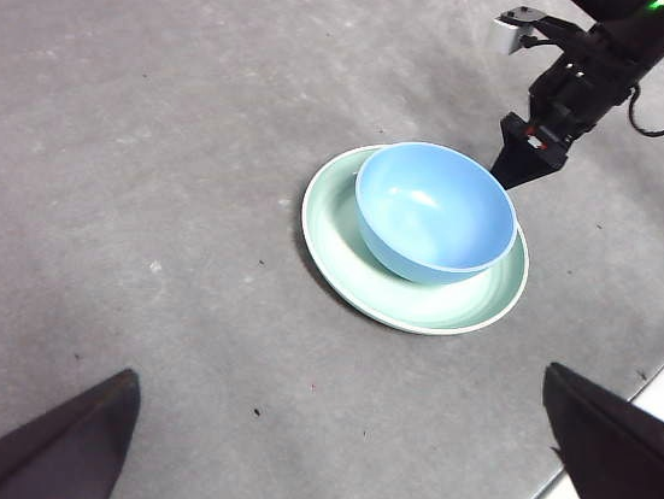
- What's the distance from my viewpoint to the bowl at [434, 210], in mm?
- Estimated at 500 millimetres.
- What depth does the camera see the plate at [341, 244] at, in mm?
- The camera is 462 millimetres from the plate at [341, 244].
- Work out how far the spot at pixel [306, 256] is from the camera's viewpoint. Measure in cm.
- It's about 45.4 centimetres away.
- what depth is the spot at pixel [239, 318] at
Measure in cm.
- Depth: 40.7 centimetres.
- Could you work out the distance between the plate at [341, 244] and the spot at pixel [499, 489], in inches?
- Approximately 8.6 inches.
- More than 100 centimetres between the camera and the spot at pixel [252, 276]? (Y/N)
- N
